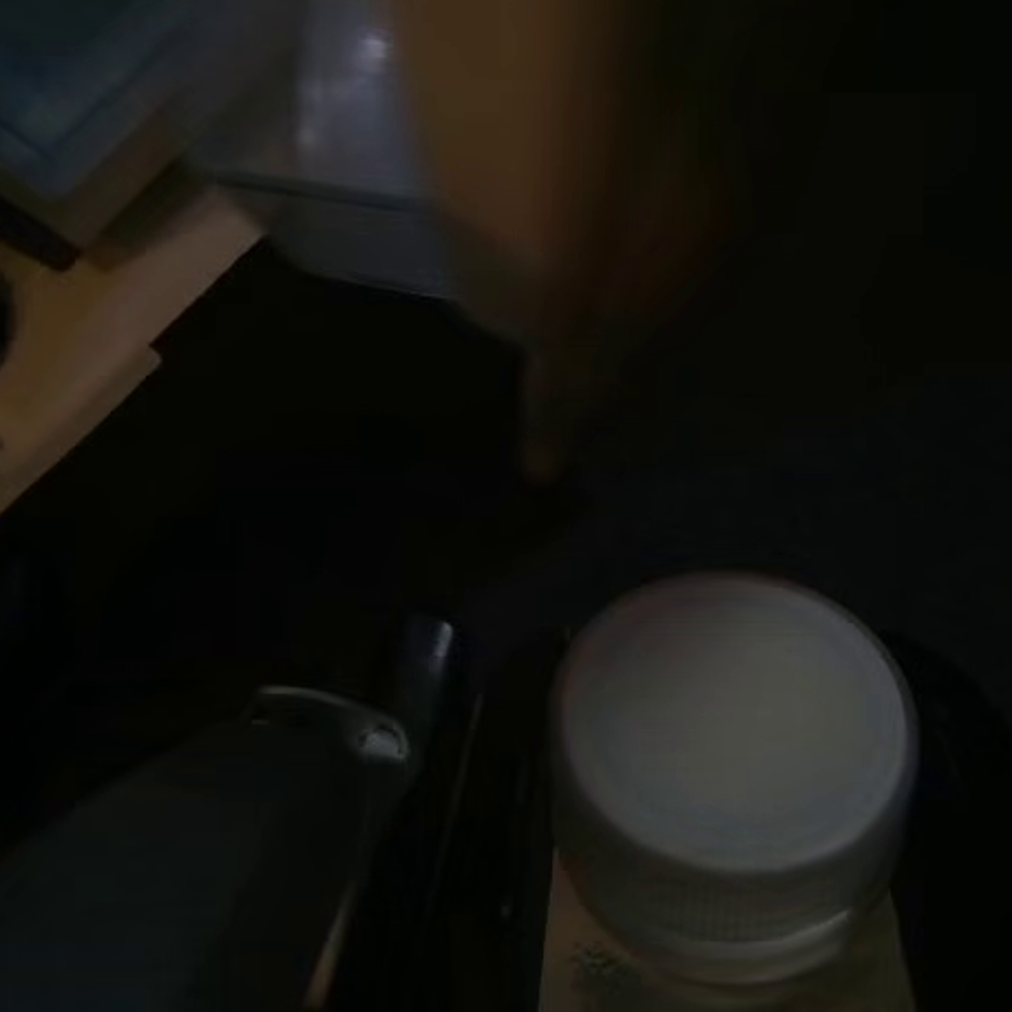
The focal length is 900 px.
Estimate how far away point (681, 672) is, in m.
0.081
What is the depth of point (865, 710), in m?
0.078
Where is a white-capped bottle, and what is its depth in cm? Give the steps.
Position in the image: (730, 756)
Edge pixels: (555, 781), (913, 781)
Apparent span = 913 - 555 = 358 px
Real span ≈ 3.0 cm
Distance = focal length * real span / apparent span = 900 * 3.0 / 358 = 7.5 cm
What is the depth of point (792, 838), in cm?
7.1
